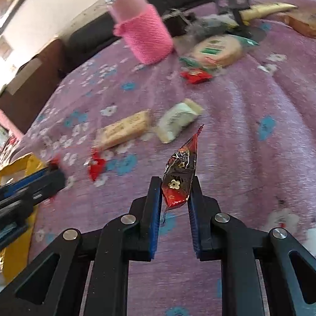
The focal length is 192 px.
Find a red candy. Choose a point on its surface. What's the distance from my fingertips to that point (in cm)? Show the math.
Where the fingertips would meet: pixel (173, 185), depth ≈ 12.9 cm
Red candy: pixel (180, 177), depth ≈ 10.6 cm
Ahead = object depth - fingertip depth = 10.6 - 12.9 = -2.3 cm
Right of the fingertips ≈ 0.4 cm
Down from the fingertips ≈ -1.1 cm
Total distance = √(ahead² + right² + down²) = √((-2.3)² + 0.4² + (-1.1)²) = 2.6 cm
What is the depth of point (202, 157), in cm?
17.6
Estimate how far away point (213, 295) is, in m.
0.10
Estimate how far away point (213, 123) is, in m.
0.20
